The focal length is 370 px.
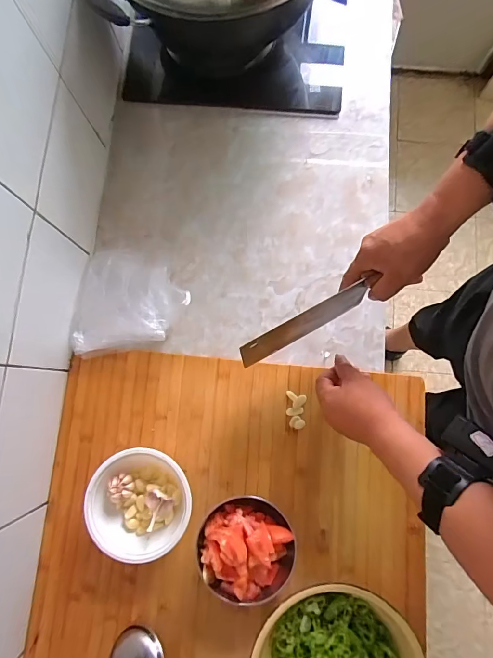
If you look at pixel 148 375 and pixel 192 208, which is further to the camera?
pixel 192 208

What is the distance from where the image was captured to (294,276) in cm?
63.3

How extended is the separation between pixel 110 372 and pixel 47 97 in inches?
16.51

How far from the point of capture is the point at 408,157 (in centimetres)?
156.9

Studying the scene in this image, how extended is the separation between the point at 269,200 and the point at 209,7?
27.6 centimetres

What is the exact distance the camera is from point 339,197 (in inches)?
25.98

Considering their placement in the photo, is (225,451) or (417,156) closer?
(225,451)

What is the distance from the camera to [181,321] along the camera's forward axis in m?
0.608

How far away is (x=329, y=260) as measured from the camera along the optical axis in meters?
0.635

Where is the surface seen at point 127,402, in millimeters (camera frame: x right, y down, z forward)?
(-192, 118, 592)

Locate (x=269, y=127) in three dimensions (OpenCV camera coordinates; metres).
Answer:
(0.044, -0.377, 0.689)

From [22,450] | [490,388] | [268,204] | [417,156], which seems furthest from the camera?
[417,156]

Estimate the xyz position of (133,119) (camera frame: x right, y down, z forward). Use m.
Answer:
(-0.209, -0.388, 0.682)

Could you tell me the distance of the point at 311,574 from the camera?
20.59 inches

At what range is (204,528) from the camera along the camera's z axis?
0.502 m

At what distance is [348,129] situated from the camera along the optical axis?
68.8 cm

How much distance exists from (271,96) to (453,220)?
1.728 feet

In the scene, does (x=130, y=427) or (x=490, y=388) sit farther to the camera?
(x=130, y=427)

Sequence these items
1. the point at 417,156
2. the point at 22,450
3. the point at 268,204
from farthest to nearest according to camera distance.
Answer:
the point at 417,156 → the point at 268,204 → the point at 22,450

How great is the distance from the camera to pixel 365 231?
647 mm

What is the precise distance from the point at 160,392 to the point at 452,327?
1.759ft

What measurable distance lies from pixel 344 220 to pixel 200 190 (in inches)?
10.44

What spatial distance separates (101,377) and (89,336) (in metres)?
0.070
